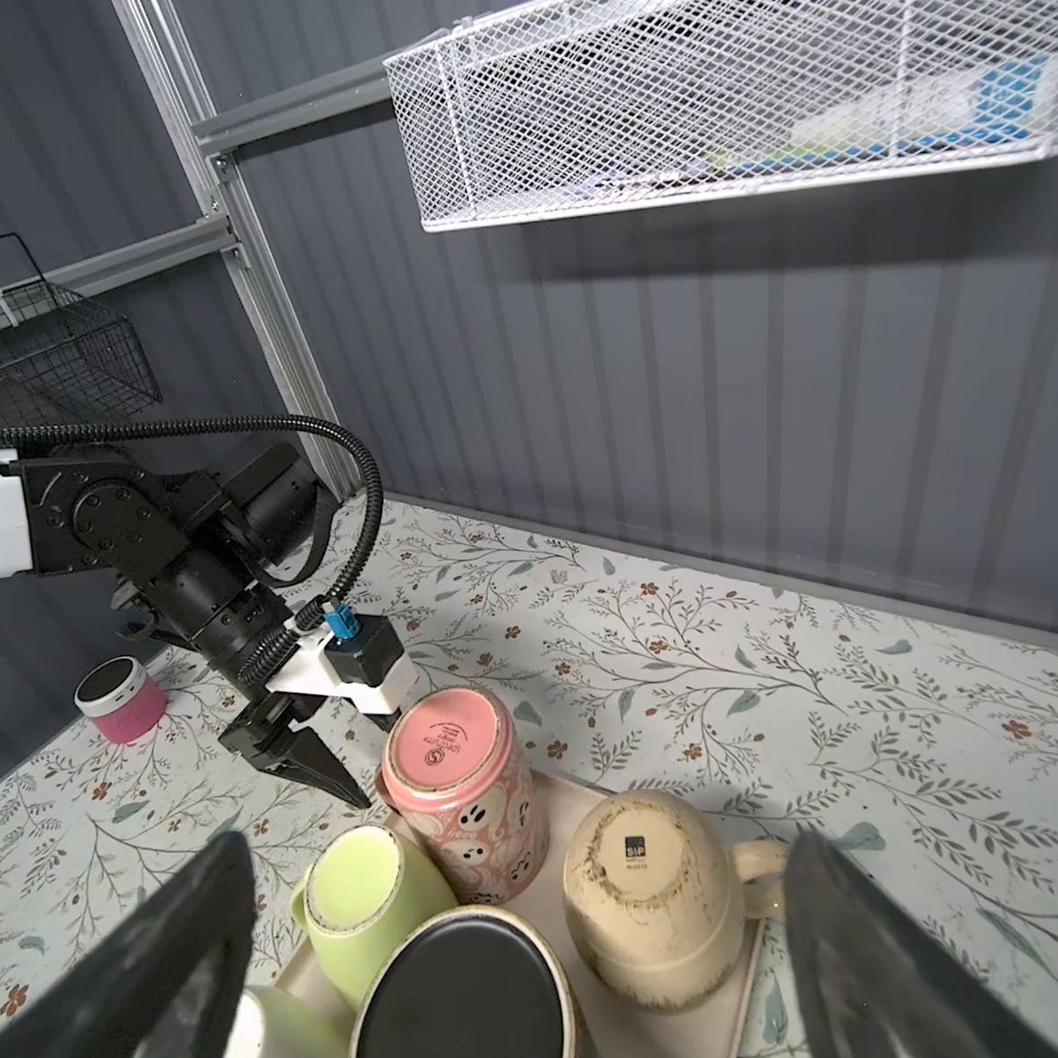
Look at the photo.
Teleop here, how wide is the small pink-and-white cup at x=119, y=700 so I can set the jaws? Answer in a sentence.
In reality, the small pink-and-white cup at x=119, y=700 is 3.2 in wide.
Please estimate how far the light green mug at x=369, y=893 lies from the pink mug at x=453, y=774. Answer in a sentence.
distance from the light green mug at x=369, y=893 to the pink mug at x=453, y=774 is roughly 2.8 in
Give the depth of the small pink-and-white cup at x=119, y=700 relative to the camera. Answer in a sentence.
The distance from the camera to the small pink-and-white cup at x=119, y=700 is 23.1 in.
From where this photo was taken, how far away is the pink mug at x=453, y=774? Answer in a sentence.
The camera sees the pink mug at x=453, y=774 at a depth of 13.9 in.
